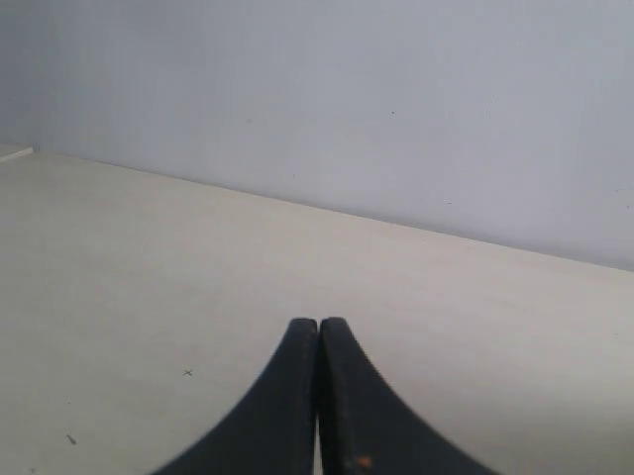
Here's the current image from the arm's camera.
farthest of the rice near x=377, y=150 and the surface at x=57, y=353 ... not found
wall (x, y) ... x=396, y=99
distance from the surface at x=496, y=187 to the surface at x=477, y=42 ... 0.191 metres
